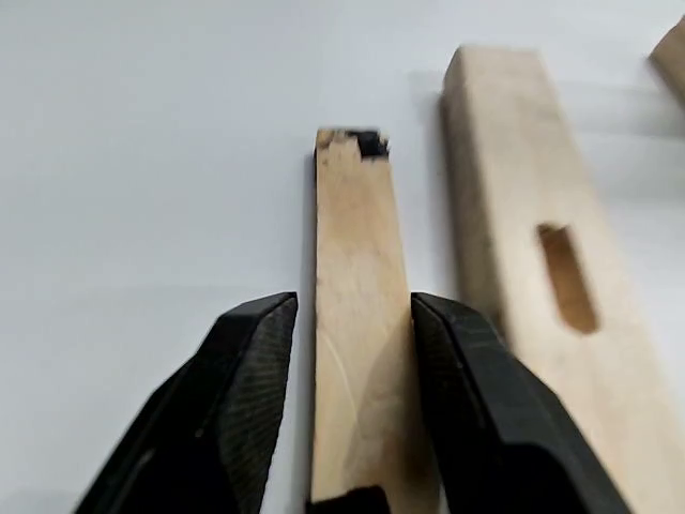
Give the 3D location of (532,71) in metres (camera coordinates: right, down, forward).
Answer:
(0.077, -0.089, 0.138)

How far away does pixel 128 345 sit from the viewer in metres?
0.094

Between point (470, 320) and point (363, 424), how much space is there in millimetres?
36

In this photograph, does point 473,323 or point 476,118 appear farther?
point 476,118

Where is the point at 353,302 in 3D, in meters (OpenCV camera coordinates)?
(0.001, 0.006, 0.093)

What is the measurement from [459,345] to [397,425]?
0.092ft

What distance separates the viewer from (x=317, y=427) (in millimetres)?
78

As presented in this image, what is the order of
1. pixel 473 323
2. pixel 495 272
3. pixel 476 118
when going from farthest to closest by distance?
1. pixel 476 118
2. pixel 495 272
3. pixel 473 323

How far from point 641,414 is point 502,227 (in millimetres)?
59

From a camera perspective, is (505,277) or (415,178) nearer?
(505,277)

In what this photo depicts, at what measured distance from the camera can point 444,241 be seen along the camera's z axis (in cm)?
12.1

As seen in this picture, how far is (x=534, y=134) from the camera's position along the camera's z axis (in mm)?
120

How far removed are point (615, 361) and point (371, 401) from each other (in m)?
0.065

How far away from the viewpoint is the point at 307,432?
0.298 ft

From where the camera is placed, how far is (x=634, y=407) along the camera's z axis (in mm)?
80

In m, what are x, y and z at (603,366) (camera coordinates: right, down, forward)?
(0.065, 0.022, 0.084)

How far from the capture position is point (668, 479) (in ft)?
0.242

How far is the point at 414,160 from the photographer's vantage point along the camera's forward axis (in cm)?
13.9

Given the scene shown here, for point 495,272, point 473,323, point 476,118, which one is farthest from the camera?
point 476,118

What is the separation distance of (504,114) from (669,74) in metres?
0.148

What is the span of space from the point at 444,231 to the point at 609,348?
61 millimetres

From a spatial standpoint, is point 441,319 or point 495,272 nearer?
point 441,319

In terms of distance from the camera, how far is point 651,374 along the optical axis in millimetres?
85
